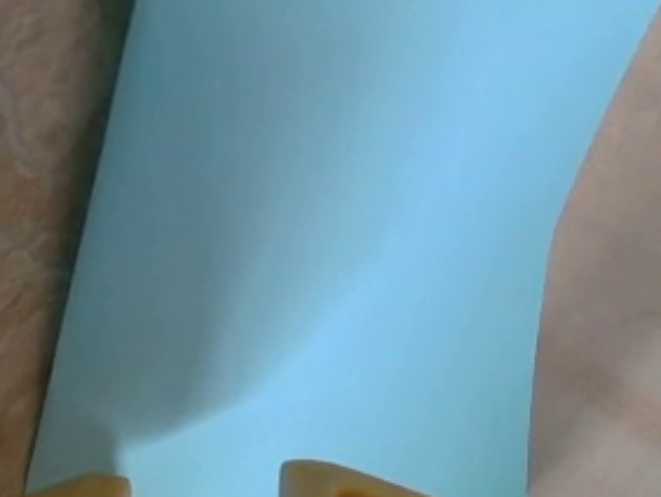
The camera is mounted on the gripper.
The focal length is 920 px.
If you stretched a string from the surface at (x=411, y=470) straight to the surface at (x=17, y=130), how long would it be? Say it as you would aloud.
eleven centimetres
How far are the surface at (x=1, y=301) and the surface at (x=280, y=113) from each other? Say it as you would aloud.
three centimetres
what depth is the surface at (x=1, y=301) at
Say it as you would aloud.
seven centimetres
